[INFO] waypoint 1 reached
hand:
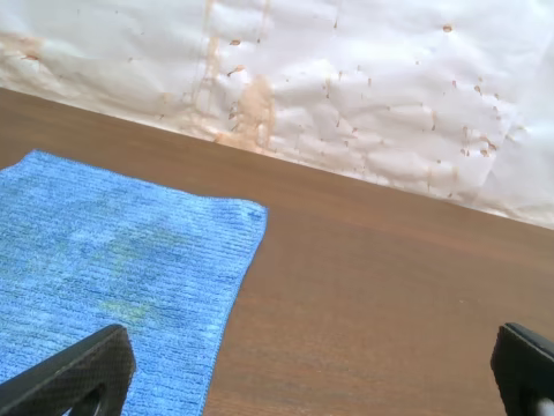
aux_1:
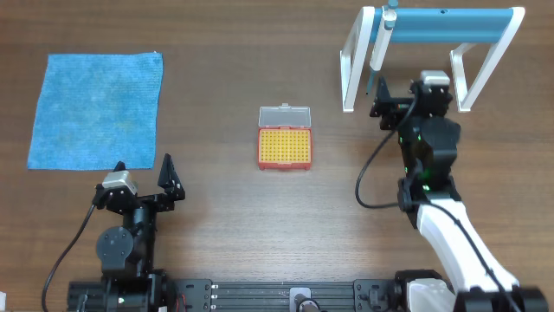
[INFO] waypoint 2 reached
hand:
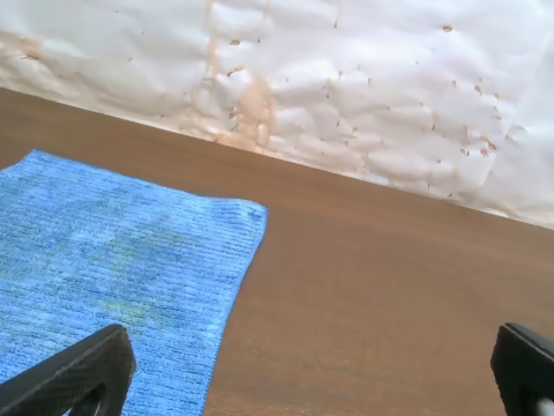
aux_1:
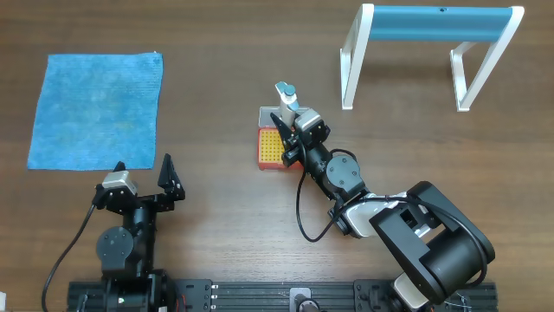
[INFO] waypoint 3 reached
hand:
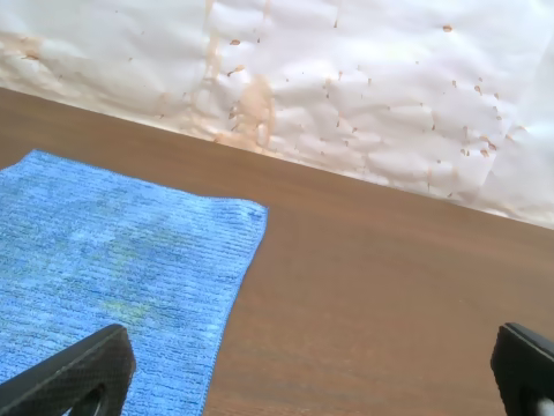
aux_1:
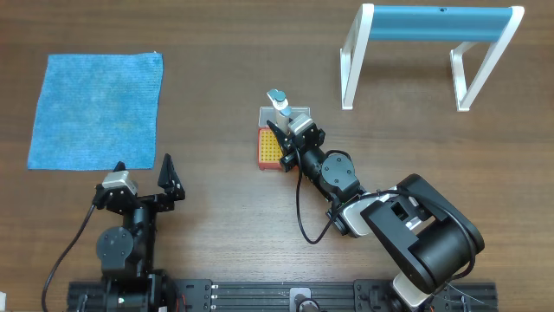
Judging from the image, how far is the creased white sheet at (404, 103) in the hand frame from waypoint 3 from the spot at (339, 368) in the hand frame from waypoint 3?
16.4 inches.

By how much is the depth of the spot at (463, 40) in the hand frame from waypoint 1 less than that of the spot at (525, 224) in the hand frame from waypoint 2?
3.5 inches.

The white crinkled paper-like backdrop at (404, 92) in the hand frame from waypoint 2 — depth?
21.7 inches.

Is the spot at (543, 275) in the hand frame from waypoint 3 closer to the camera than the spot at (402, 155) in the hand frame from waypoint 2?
Yes.

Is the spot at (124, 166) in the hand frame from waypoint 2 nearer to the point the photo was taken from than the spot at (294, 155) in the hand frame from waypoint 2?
Yes.

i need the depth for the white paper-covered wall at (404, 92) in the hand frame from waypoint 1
21.7 inches.

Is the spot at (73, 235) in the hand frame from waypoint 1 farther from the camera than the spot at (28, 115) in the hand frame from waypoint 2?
No.

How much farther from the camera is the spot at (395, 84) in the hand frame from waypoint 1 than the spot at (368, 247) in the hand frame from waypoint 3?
4.0 inches.

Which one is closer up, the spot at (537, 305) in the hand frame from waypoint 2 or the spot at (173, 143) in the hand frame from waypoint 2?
The spot at (537, 305) in the hand frame from waypoint 2.

